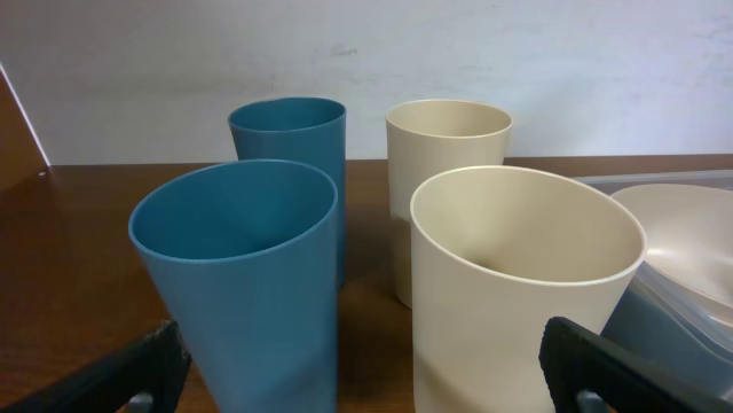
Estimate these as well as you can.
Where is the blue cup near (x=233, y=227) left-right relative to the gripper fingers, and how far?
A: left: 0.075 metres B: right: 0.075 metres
A
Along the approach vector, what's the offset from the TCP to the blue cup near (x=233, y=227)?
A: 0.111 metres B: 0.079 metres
A
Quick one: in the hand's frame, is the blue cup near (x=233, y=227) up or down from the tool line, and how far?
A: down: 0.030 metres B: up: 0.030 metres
A
